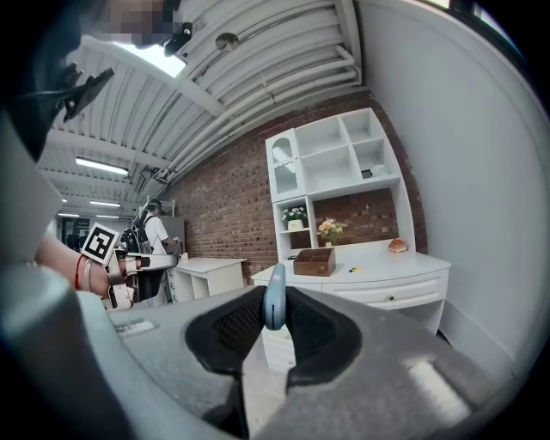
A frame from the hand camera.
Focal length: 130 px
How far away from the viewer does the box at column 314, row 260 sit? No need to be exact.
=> 651 mm
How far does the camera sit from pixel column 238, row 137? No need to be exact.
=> 1819 mm
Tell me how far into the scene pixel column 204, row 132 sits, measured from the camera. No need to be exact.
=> 1524 mm
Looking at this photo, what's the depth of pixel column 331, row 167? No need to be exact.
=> 1112 mm
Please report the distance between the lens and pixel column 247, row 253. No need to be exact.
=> 1570 mm
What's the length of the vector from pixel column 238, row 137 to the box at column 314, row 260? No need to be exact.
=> 2082 mm
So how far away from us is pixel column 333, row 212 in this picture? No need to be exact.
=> 1158 mm
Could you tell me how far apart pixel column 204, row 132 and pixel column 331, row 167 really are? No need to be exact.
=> 1786 mm
